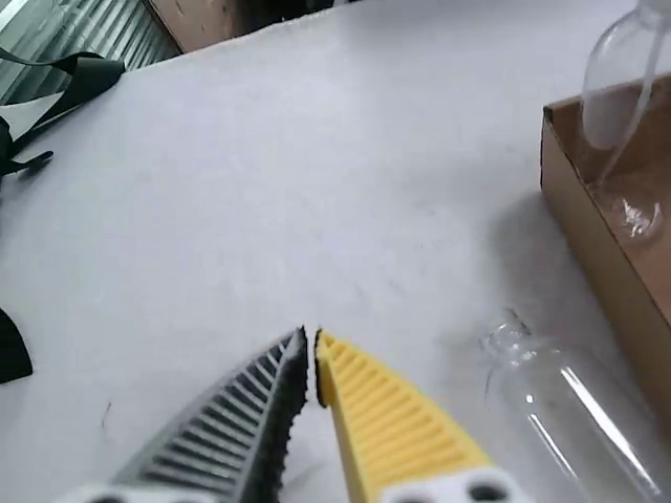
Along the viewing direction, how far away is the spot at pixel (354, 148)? approx. 30.8 centimeters
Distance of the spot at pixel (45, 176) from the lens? approx. 42.9 centimeters
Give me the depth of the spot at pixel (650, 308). approx. 16.8 centimeters
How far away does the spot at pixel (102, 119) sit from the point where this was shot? approx. 45.6 centimeters
